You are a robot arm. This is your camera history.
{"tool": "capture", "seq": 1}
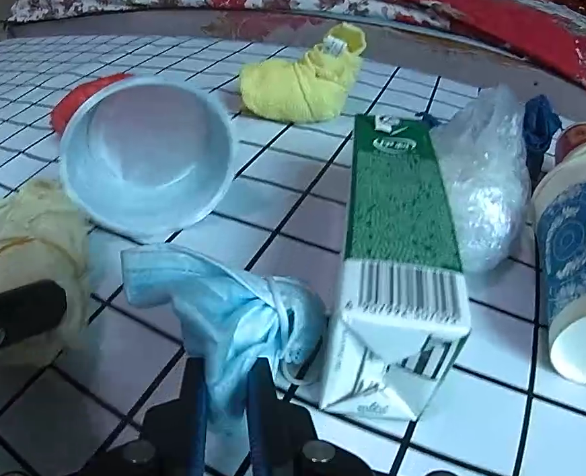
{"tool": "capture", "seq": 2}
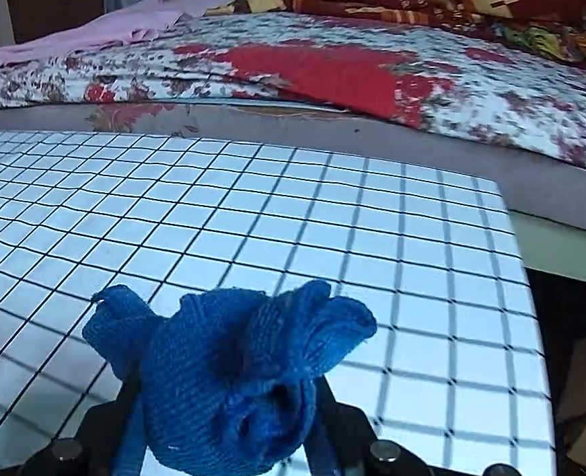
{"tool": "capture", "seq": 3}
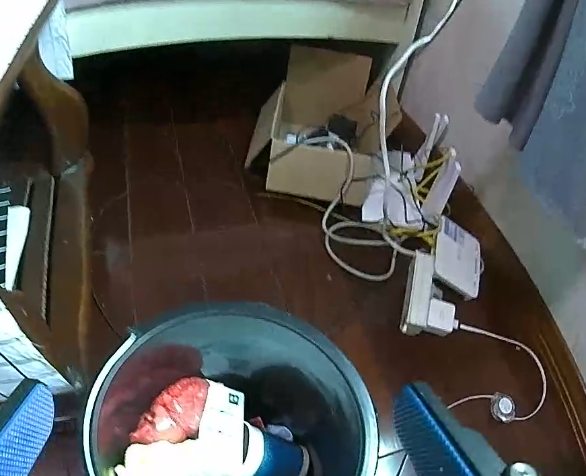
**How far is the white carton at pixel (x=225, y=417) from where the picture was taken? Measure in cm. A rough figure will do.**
41

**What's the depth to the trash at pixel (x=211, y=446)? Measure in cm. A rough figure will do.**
37

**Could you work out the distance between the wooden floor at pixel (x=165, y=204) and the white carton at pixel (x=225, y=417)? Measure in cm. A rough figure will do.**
47

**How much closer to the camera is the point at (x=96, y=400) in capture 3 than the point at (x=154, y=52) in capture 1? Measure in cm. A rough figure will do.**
17

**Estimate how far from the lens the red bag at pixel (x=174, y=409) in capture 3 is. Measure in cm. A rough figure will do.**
37

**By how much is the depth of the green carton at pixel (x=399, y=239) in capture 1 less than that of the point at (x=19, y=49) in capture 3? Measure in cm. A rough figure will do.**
16

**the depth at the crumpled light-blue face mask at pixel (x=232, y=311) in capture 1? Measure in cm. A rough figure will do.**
11

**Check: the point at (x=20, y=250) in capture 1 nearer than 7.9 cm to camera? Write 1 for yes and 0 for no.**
0

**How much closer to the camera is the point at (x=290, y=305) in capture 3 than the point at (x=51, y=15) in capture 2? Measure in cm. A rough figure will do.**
125

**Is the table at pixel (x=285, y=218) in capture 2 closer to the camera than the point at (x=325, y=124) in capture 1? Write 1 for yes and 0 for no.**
0

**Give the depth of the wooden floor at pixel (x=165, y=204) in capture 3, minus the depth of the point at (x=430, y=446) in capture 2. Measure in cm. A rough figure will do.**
56

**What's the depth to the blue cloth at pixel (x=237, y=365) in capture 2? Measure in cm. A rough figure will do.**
9

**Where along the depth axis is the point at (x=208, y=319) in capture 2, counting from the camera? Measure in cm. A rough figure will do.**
10

